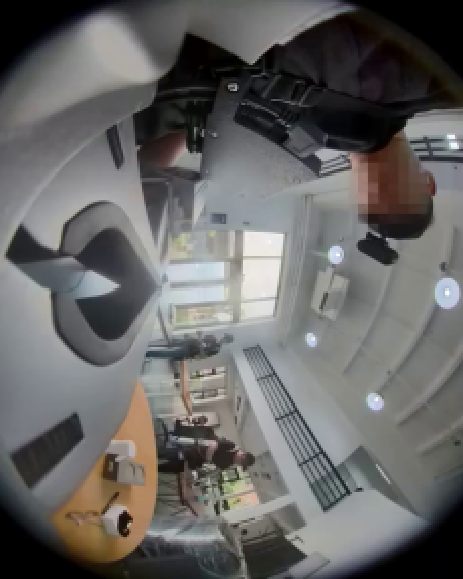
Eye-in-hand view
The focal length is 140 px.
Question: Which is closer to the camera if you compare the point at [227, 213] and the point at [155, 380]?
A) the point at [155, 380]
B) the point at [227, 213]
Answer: A

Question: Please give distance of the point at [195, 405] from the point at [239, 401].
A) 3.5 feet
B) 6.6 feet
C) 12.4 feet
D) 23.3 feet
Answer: C

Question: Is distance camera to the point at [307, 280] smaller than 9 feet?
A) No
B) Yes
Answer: A

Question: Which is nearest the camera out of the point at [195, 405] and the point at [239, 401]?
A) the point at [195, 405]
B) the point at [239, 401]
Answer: B

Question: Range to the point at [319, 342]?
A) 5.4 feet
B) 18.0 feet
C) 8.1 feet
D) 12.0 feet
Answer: B

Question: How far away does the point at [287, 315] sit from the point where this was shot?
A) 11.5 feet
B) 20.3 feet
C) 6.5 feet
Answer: B

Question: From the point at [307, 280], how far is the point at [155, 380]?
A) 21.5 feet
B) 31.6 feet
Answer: A

